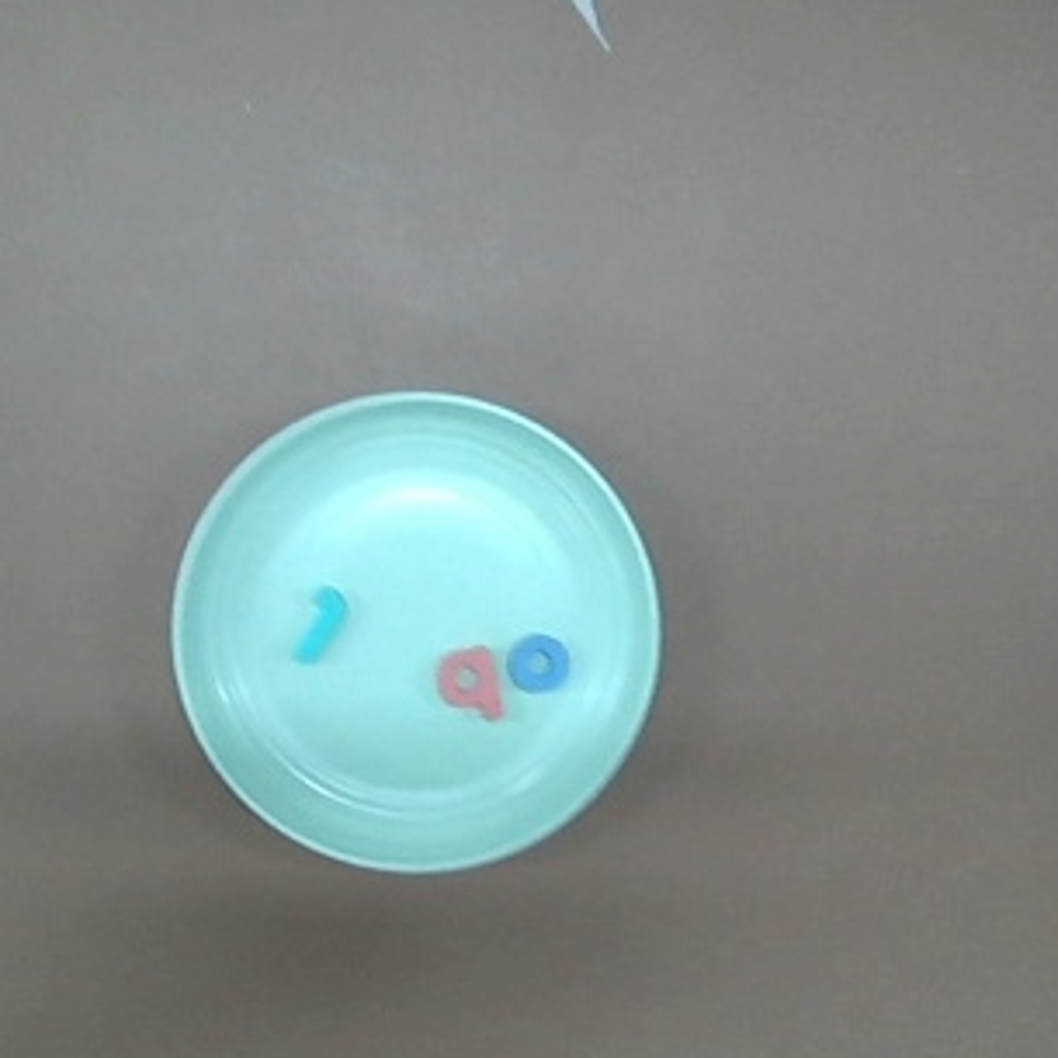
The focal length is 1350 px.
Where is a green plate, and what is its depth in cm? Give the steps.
Position in the image: (414, 487)
Edges: (171, 633), (660, 633)
Size in the image = 660 - 171 = 489 px
Real size ≈ 20.0 cm
Depth = focal length × real size / size in the image = 1350 × 20.0 / 489 = 55.2 cm
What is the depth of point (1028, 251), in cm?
58.2
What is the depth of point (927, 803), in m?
0.605
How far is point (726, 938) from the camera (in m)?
0.603
